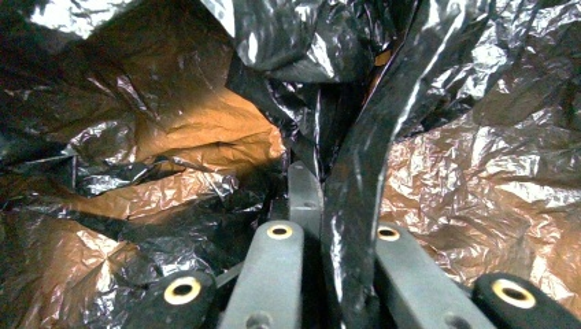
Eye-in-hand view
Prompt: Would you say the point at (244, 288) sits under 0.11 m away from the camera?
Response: yes

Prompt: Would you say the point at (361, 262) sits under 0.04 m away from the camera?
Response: no

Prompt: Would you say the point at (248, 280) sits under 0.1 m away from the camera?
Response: yes

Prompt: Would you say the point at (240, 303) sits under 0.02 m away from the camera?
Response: no

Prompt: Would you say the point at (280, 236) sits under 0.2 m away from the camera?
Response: yes

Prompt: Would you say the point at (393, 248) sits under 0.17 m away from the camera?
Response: yes

